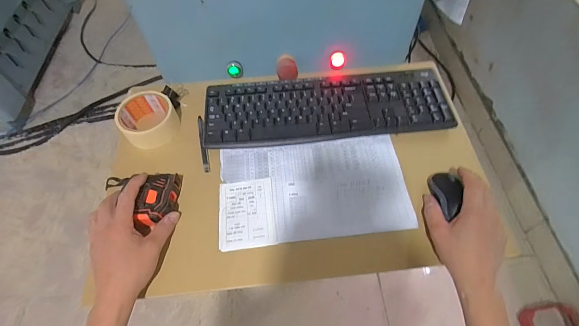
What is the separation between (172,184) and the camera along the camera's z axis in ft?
1.549

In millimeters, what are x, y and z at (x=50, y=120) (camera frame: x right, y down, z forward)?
(-1497, -266, 1984)

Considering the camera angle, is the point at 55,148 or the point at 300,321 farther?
the point at 55,148

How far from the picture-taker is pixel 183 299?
1.363m

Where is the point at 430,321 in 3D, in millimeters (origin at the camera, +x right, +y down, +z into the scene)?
(581, 652, 1301)

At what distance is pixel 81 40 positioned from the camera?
2.376 m

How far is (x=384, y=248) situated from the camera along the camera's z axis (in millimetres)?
460

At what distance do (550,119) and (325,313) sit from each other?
1212 millimetres

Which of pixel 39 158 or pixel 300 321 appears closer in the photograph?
pixel 300 321

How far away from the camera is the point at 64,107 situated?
6.649 feet

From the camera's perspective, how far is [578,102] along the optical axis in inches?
44.92

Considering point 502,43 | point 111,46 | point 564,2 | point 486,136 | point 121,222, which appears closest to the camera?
point 121,222

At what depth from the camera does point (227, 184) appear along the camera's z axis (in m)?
0.503

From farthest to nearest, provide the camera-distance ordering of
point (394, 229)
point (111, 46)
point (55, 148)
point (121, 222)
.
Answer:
point (111, 46) > point (55, 148) > point (394, 229) > point (121, 222)

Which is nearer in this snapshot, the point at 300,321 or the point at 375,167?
the point at 375,167

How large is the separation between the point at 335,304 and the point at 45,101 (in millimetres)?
2134

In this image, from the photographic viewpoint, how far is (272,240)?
0.460 metres

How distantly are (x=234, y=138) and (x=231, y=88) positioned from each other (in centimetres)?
11.0

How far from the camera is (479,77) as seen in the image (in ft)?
5.607

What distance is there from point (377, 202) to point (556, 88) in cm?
119.4

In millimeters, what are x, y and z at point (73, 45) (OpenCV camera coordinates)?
(-1590, -863, 2326)

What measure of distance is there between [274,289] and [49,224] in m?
1.215

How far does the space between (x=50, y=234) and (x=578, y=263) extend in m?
2.388
